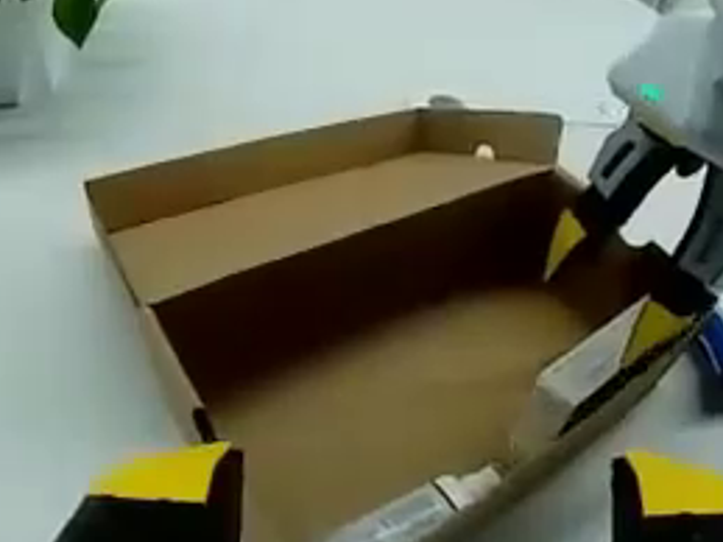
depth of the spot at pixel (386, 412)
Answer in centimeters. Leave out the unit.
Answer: 34.0
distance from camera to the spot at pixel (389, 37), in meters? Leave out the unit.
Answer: 0.736
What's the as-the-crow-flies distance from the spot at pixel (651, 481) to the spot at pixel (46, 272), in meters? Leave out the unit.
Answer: 0.401
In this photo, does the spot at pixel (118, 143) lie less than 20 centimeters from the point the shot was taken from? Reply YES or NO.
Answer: NO.
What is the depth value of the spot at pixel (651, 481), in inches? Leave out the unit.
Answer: 3.7
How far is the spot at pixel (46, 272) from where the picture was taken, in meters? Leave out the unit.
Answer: 0.380
